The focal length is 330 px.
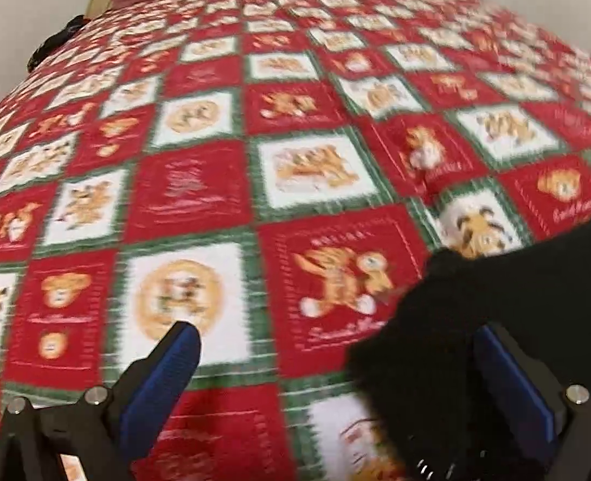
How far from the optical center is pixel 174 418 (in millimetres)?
133

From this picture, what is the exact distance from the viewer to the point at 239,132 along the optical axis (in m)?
0.270

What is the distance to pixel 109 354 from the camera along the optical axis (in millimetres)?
153

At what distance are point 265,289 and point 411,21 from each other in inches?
22.80

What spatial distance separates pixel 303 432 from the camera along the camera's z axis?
0.128 metres

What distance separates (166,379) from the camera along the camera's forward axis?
0.088 m

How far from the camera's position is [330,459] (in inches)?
4.69

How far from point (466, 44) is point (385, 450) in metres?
0.549

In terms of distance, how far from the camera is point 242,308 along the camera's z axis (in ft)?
0.551

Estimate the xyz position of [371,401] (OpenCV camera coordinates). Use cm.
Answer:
(3.2, 7.1, 13.1)

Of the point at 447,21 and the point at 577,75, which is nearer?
the point at 577,75

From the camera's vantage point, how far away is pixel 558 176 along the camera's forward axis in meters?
0.185

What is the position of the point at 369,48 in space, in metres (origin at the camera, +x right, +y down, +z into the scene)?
(0.095, -0.262, 0.390)

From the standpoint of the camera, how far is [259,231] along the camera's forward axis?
20.1 centimetres

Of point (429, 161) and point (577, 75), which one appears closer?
point (429, 161)

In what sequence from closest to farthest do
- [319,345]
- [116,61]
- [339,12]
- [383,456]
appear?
[383,456]
[319,345]
[116,61]
[339,12]

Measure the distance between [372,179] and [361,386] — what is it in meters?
0.141

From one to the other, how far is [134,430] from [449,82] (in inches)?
15.35

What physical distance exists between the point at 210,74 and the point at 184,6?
2.059 feet

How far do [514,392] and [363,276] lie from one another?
113mm

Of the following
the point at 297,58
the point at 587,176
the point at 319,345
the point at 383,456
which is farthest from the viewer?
the point at 297,58

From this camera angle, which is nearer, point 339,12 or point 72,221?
point 72,221

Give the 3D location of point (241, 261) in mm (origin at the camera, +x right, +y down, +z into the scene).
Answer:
(-31, 12, 187)
